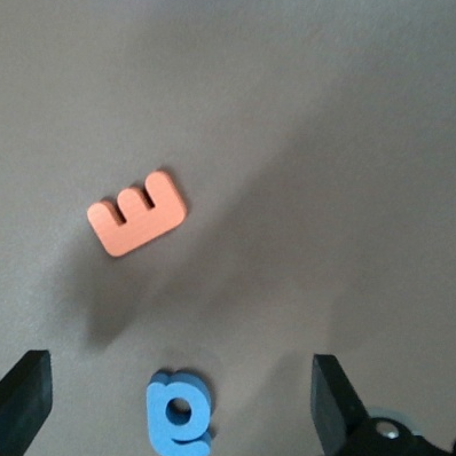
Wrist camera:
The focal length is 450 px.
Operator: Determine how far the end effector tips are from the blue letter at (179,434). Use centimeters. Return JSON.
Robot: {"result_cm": 2.4}
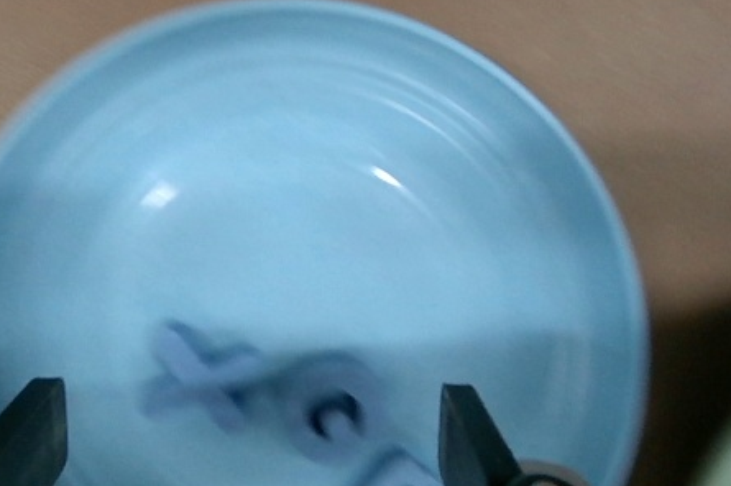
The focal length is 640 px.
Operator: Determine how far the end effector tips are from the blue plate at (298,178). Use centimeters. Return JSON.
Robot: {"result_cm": 6.8}
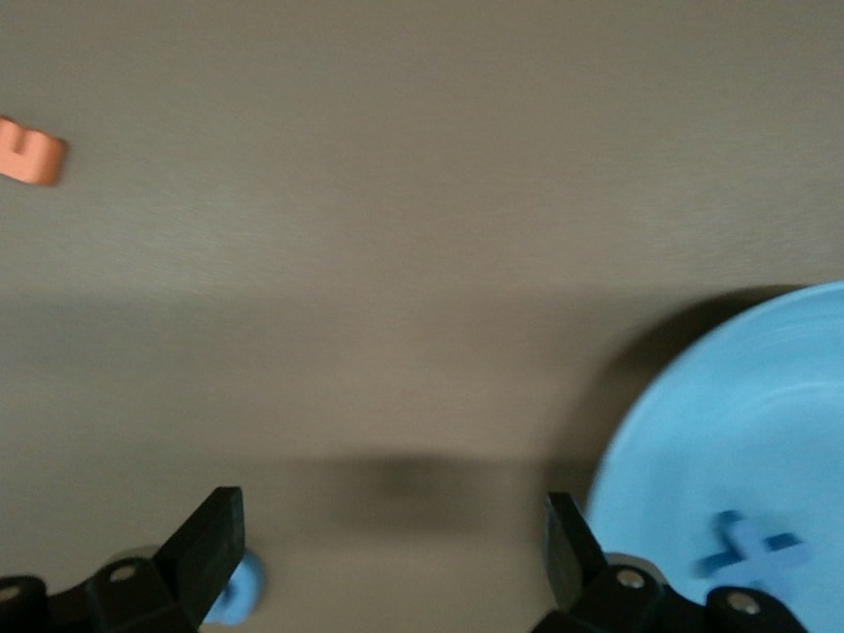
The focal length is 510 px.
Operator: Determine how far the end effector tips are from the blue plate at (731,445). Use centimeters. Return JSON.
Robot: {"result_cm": 13.2}
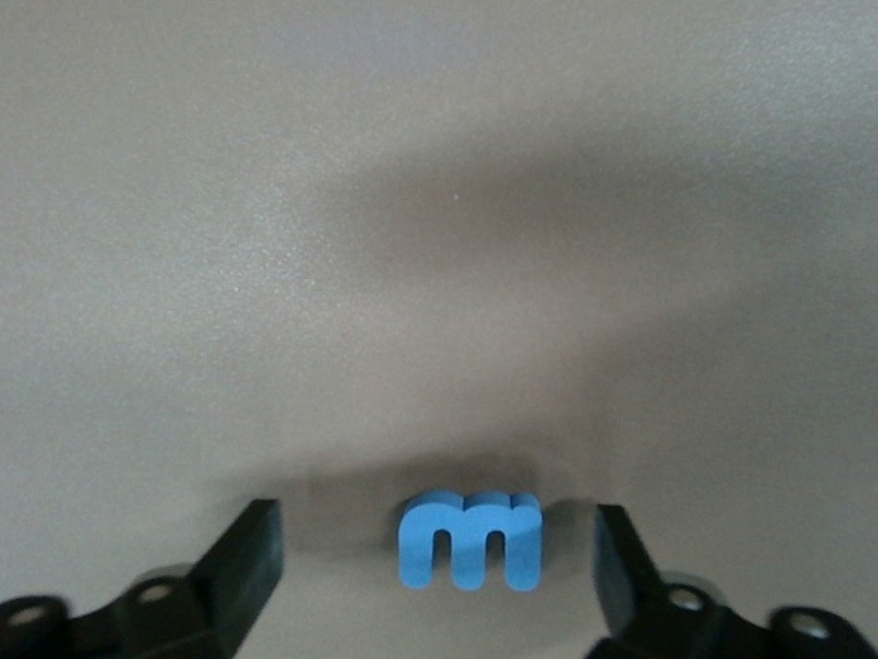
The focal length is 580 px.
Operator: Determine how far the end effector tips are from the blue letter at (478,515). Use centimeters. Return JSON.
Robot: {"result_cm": 2.3}
